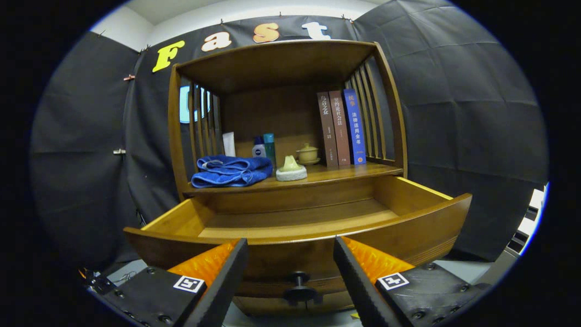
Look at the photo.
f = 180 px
Of the pair the pale dish located at (309, 156) and the drawer located at (298, 221), the one farther out is the pale dish.
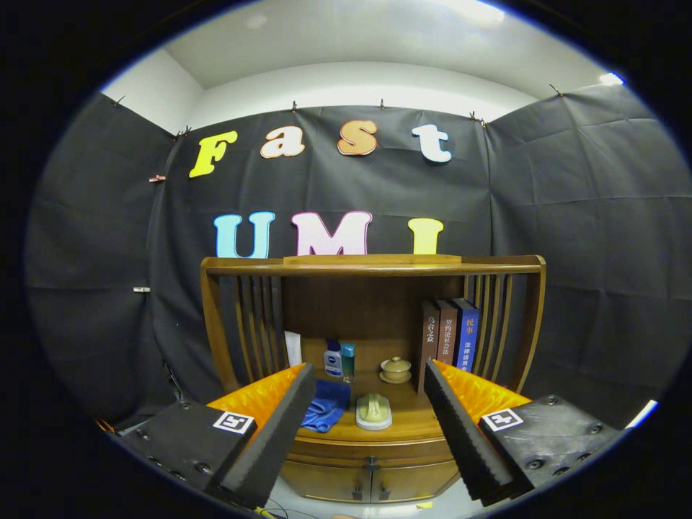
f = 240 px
Of the pair the wooden cabinet located at (371, 288) and the lidded ceramic cup located at (396, 369), the one farther out is the wooden cabinet.
